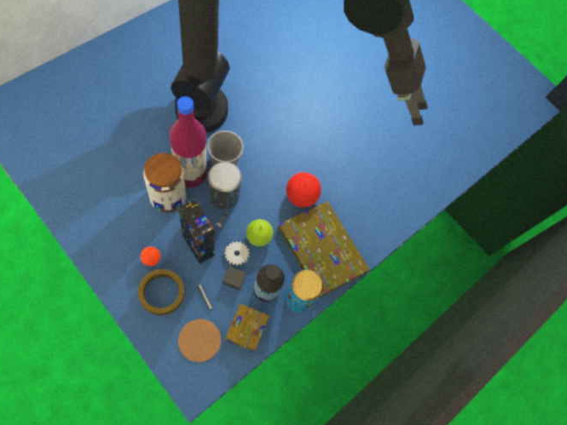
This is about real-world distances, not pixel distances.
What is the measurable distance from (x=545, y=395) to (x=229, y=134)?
1.580 meters

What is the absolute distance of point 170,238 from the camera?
48.55 inches

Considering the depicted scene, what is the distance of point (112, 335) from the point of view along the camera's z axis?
6.190 feet

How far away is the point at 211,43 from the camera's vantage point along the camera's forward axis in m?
1.096

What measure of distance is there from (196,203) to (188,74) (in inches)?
12.01

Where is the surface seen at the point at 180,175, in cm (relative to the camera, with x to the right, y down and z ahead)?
(-22.0, -8.0, 114.1)

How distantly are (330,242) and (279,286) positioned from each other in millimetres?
198

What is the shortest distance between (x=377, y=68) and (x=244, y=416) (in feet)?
4.009

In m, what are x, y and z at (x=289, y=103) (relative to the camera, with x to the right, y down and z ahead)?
(0.016, -0.289, 1.417)

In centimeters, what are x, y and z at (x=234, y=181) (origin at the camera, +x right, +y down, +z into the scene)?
(-10.8, -6.8, 118.7)

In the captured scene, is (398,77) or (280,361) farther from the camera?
(280,361)

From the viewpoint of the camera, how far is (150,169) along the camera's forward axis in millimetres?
1131

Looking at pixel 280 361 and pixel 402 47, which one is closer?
pixel 402 47

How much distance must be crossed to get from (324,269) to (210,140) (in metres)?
0.402

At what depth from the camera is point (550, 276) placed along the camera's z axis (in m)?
1.196

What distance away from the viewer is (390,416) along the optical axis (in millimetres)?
1182

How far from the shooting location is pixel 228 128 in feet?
4.477

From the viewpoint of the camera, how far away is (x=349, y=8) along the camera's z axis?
0.890 m

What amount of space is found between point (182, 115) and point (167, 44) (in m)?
0.490

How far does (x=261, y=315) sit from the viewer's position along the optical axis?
3.813 ft
